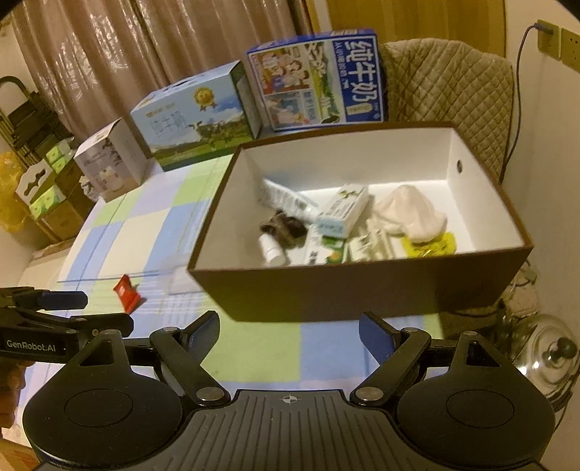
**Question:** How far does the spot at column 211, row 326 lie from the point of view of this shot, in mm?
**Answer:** 115

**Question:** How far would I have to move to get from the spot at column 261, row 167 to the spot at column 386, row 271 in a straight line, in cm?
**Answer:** 29.5

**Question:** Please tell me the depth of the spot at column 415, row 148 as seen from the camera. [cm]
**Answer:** 36.7

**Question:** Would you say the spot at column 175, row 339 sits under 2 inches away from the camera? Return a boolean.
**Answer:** False

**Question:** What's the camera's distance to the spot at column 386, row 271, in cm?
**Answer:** 21.8

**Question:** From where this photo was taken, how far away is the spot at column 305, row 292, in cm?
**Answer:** 25.9

